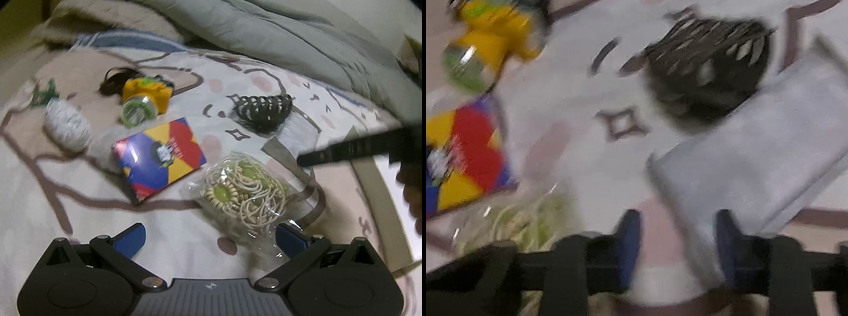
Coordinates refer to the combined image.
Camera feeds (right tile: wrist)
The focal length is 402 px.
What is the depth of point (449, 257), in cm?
20.8
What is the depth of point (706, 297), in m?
0.18
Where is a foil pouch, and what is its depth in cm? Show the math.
Location: (769, 155)
Edges: (726, 118), (805, 206)
Apparent size = √((805 − 726)² + (206 − 118)²) = 118 px
Real size ≈ 6.4 cm
Distance from the camera = focal length × real size ÷ apparent size = 402 × 6.4 ÷ 118 = 21.8 cm
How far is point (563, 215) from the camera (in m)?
0.21
